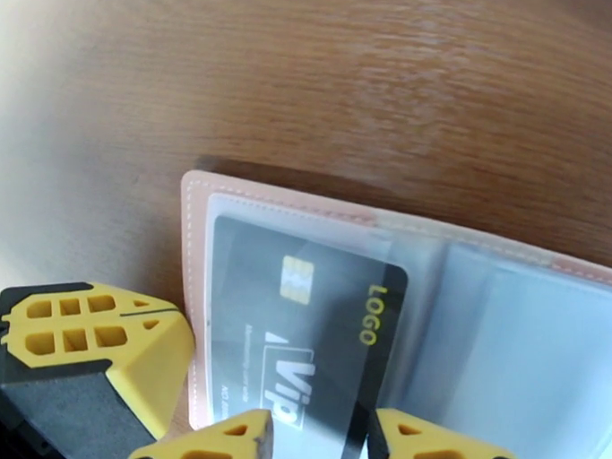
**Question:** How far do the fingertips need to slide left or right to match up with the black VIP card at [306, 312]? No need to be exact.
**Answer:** 1 centimetre to the left

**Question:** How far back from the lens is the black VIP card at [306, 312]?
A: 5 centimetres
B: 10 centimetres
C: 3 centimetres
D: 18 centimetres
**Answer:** B

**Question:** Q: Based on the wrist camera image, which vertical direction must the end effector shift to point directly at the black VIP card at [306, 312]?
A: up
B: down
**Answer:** A

